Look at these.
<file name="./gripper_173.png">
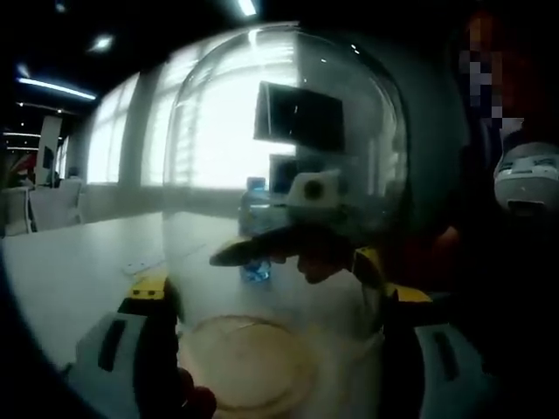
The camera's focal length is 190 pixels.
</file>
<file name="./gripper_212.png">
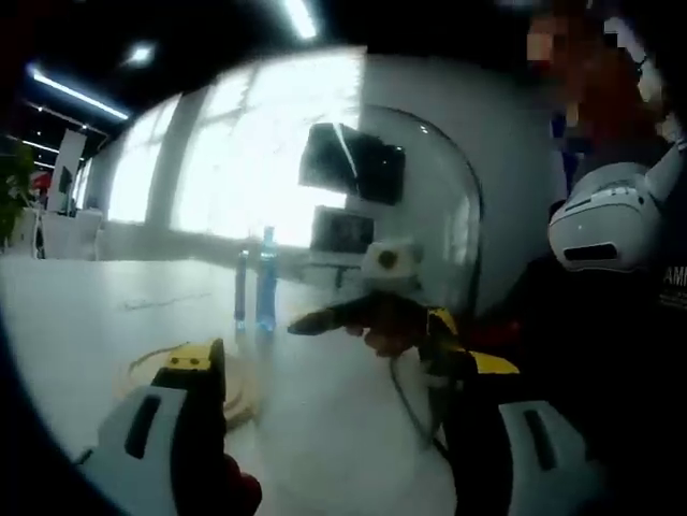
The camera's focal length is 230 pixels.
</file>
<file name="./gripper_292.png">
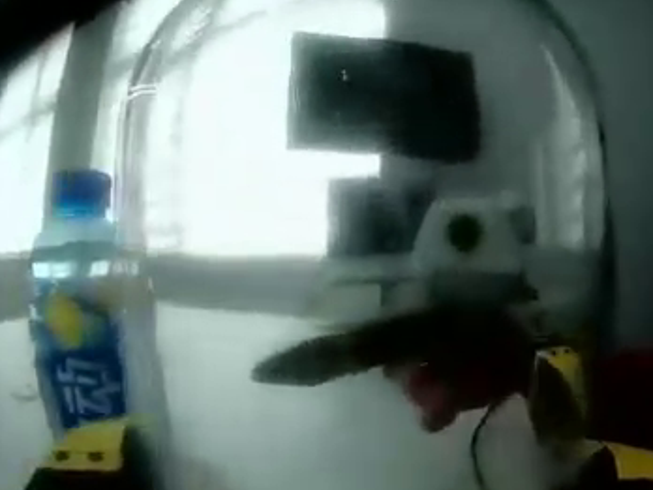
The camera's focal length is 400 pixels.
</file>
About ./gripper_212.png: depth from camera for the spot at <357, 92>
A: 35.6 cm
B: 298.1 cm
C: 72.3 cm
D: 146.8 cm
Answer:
D
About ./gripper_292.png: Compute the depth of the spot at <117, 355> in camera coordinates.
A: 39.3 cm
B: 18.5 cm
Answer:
B
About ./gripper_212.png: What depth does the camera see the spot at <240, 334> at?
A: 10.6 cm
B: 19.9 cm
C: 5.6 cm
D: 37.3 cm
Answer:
D
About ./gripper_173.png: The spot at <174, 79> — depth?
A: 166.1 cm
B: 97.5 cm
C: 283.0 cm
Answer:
A
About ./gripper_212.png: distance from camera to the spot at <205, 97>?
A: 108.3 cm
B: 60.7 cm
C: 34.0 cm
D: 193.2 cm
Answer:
D
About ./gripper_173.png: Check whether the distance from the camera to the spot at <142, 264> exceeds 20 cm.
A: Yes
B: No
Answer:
A
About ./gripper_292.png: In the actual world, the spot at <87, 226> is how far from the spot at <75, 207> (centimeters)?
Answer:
1.4 cm.
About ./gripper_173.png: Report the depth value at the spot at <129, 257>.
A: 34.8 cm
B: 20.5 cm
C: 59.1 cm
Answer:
A
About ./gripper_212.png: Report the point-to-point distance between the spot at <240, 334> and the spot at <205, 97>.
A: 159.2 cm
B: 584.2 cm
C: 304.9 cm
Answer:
C
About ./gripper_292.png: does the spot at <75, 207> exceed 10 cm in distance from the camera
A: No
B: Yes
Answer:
B
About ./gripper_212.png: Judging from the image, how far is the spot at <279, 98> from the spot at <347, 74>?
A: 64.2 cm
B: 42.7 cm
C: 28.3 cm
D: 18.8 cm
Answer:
A
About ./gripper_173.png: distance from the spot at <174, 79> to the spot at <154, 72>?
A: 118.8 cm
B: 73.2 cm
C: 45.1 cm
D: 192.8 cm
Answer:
B
